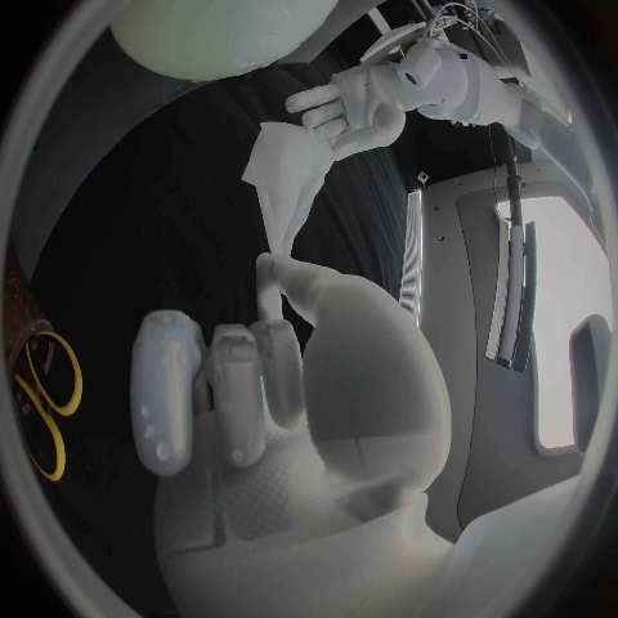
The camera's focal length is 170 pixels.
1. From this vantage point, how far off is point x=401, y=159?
2.13 m.
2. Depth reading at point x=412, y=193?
2.40 m.
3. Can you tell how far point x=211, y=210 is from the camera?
0.48 m.
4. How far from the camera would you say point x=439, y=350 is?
1.27 m.
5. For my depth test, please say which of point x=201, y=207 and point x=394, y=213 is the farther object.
Point x=394, y=213.
